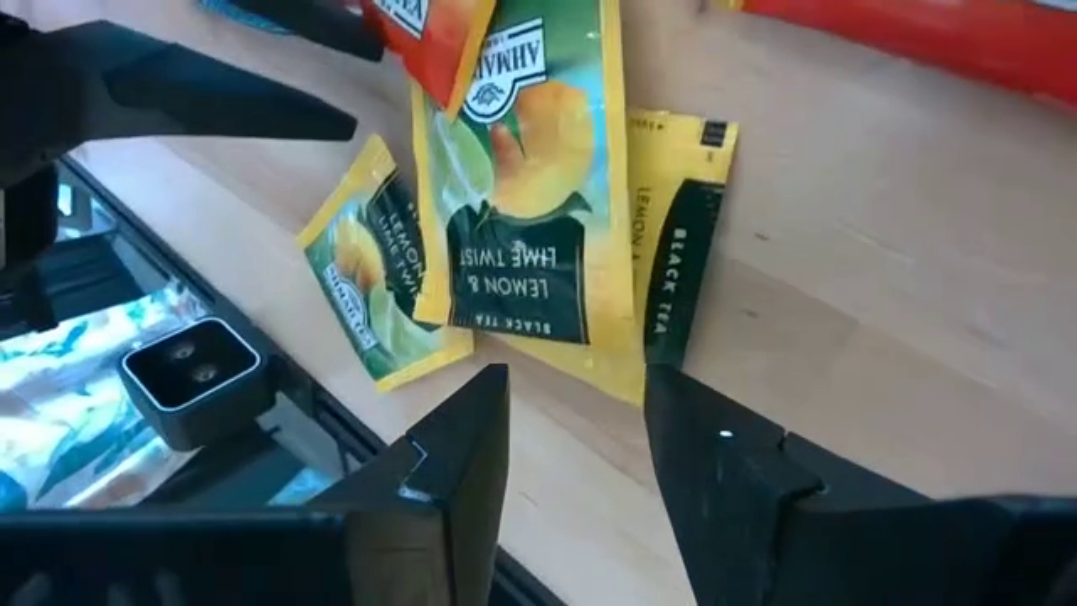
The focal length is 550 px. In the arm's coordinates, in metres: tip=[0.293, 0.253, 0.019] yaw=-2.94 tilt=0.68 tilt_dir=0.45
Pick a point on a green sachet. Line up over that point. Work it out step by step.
Green sachet: pixel (524, 186)
Going straight down, the gripper lands at: (626, 363)
Gap right in the picture: about -0.028 m
Gap up in the picture: about 0.034 m
Picture right, in the arm's axes = (cos(yaw), sin(yaw)) = (cos(-2.94), sin(-2.94)) = (-0.980, -0.200)
Picture up, in the arm's axes = (-sin(yaw), cos(yaw)) = (0.200, -0.980)
Move = gap right * picture right + gap up * picture up = -0.028 * (-0.980, -0.200) + 0.034 * (0.200, -0.980) = (0.034, -0.028) m
Target = tip + move = (0.293, 0.253) + (0.034, -0.028) = (0.327, 0.225) m
Length of the move = sqrt(0.034^2 + (-0.028)^2) = 0.044 m
Lined up already (within 0.02 m)? 0.044 >= 0.02, so no
